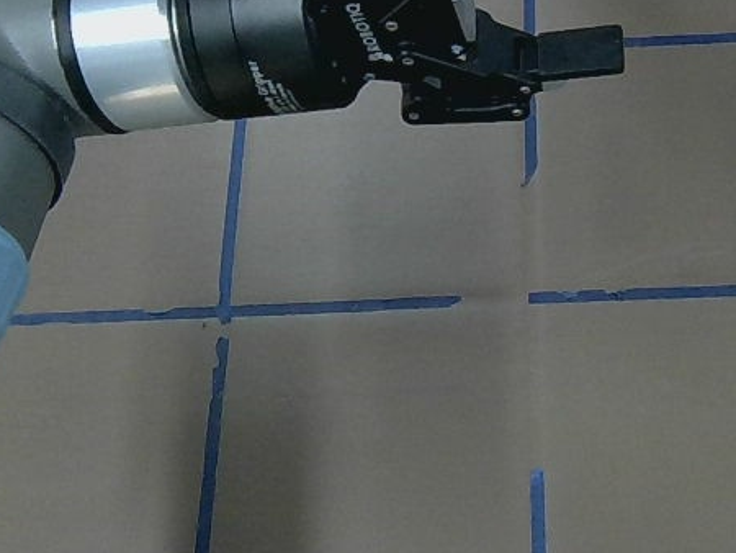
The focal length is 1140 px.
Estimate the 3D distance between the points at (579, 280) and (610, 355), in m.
0.068
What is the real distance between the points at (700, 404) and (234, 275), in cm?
37.8
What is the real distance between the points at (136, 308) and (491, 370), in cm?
28.7
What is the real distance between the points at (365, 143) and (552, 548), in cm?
37.3
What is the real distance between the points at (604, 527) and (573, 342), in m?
0.144
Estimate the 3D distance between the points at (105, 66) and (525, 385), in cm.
45.9
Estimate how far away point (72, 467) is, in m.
0.849
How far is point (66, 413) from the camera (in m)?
0.866
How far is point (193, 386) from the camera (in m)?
0.869
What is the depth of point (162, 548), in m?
0.822
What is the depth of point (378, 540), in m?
0.811
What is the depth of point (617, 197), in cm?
91.4
